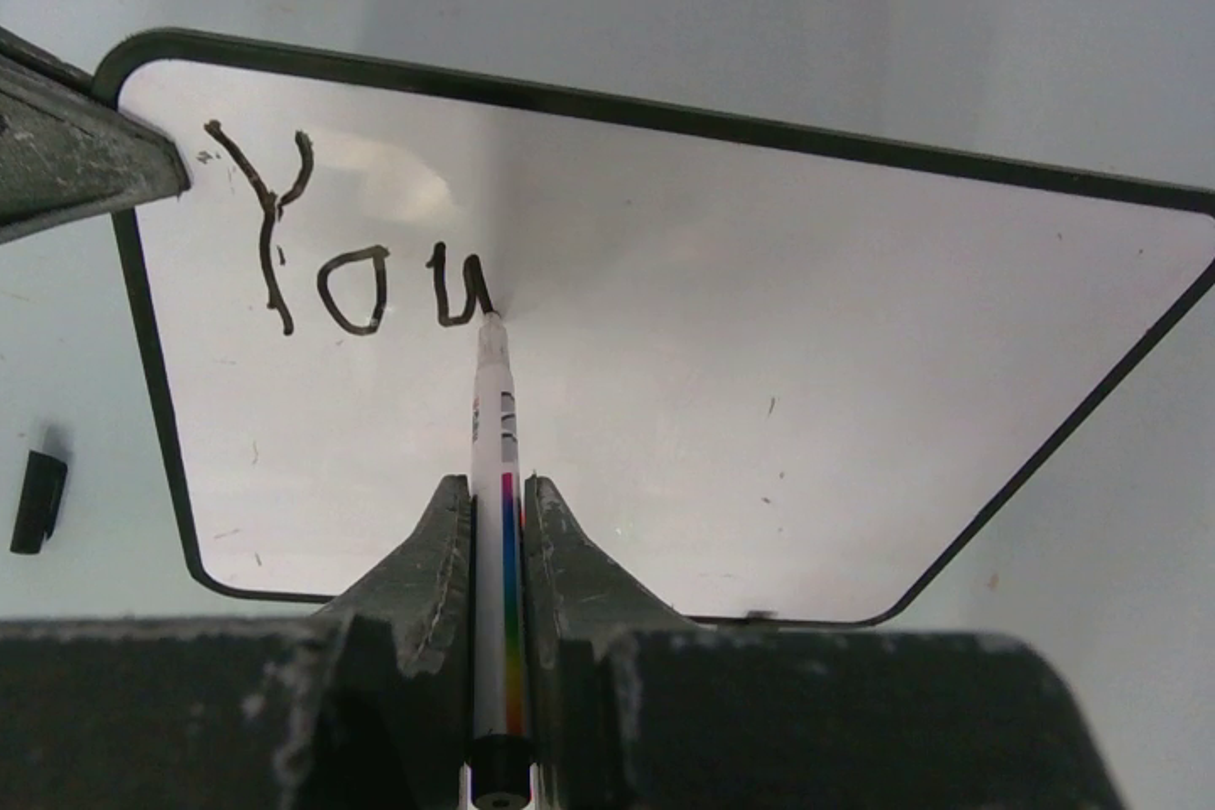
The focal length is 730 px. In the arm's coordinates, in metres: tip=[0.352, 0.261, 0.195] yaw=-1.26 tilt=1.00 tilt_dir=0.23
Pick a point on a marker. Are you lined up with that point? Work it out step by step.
Marker: at (502, 751)
Where the gripper would land if it went straight down: (502, 491)
Offset right in the image ~ -0.008 m
Offset up in the image ~ -0.030 m
Image right, in the arm's axes = (cos(yaw), sin(yaw)) = (cos(-1.26), sin(-1.26)) = (0.306, -0.952)
Image up, in the arm's axes = (-sin(yaw), cos(yaw)) = (0.952, 0.306)
Move = offset right * image right + offset up * image up = -0.008 * (0.306, -0.952) + (-0.030) * (0.952, 0.306) = (-0.031, -0.002) m
New position = tip + move = (0.352, 0.261) + (-0.031, -0.002) = (0.321, 0.259) m
Length of the move = sqrt((-0.031)**2 + (-0.002)**2) = 0.031 m
Lined up (within 0.02 m)? 0.031 >= 0.02, so no
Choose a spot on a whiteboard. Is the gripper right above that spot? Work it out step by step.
Whiteboard: at (829, 319)
Where the gripper would land if it went straight down: (502, 491)
Offset right in the image ~ 0.098 m
Offset up in the image ~ 0.047 m
Image right, in the arm's axes = (cos(yaw), sin(yaw)) = (cos(-1.26), sin(-1.26)) = (0.306, -0.952)
Image up, in the arm's axes = (-sin(yaw), cos(yaw)) = (0.952, 0.306)
Move = offset right * image right + offset up * image up = 0.098 * (0.306, -0.952) + 0.047 * (0.952, 0.306) = (0.075, -0.079) m
New position = tip + move = (0.352, 0.261) + (0.075, -0.079) = (0.427, 0.182) m
Length of the move = sqrt(0.075**2 + (-0.079)**2) = 0.109 m
Lined up (within 0.02 m)? 0.109 >= 0.02, so no
